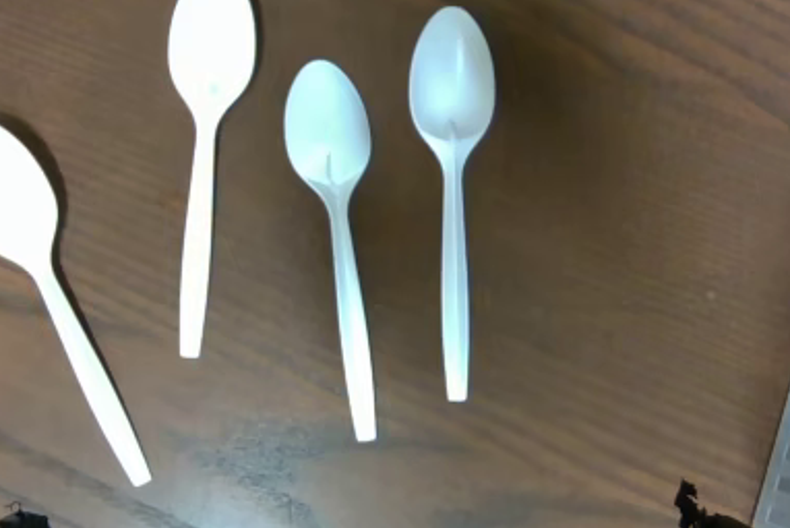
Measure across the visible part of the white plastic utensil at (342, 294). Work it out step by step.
Real size ~ 16.7 cm
Opposite edges: (320, 60), (357, 439)
Size in the image = sqrt((357 - 320)**2 + (439 - 60)**2) = 381 px
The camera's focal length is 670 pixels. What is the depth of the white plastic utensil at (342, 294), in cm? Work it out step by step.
Depth = focal length * real size / size in the image = 670 * 16.7 / 381 = 29.4 cm
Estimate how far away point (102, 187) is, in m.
0.292
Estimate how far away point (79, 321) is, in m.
0.288
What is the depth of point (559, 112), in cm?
30.0
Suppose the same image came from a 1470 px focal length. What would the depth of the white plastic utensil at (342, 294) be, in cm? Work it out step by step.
Depth = focal length * real size / size in the image = 1470 * 16.7 / 381 = 64.4 cm
